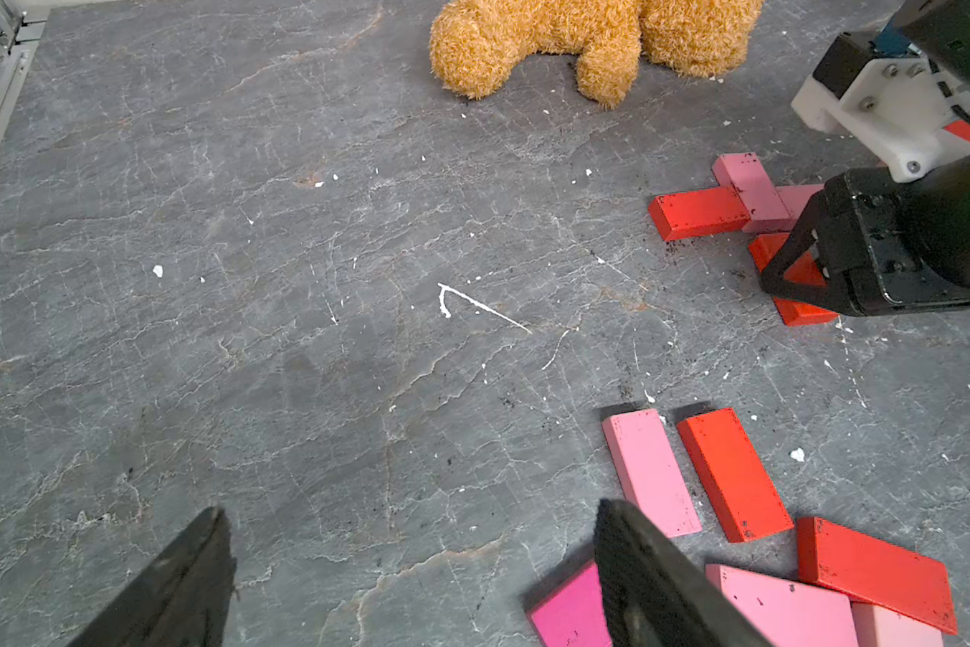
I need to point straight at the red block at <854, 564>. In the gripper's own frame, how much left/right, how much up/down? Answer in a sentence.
The in-plane displacement from the gripper axis to the red block at <854, 564> amounts to 22.0 cm to the right and 14.5 cm down.

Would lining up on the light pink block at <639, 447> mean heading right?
Yes.

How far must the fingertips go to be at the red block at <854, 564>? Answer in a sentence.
It's 27.8 cm.

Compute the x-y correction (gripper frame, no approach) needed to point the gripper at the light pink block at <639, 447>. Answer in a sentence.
Shift 12.4 cm to the right and 11.5 cm down.

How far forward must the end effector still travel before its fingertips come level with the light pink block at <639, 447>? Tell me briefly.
13.2 cm ahead.

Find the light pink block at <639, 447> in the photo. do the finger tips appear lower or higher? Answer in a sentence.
In the photo, the finger tips appear lower than the light pink block at <639, 447>.

